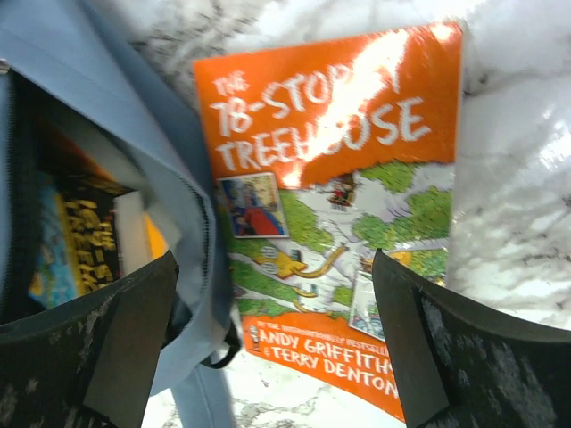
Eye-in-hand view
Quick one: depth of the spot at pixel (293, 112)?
166 mm
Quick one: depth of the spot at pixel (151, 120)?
170 mm
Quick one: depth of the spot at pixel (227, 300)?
234 mm
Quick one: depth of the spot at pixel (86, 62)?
172 mm
